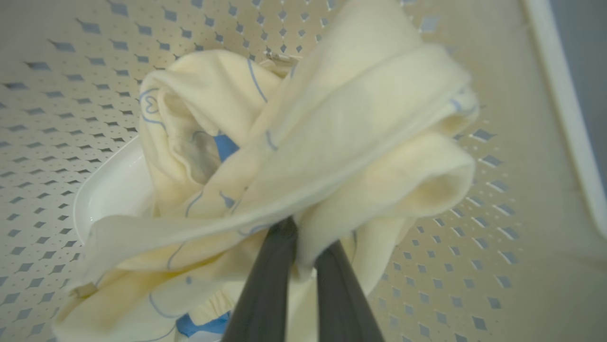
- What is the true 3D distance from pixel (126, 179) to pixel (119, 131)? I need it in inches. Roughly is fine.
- Approximately 2 in.
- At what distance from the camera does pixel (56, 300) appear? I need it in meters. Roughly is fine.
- Estimated at 0.15 m.
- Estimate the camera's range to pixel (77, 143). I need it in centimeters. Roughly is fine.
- About 12 cm from the camera.
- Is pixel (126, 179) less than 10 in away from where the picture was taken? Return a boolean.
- True
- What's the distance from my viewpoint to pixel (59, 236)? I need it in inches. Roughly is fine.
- About 6 in.
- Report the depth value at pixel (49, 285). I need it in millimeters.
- Depth: 153 mm.
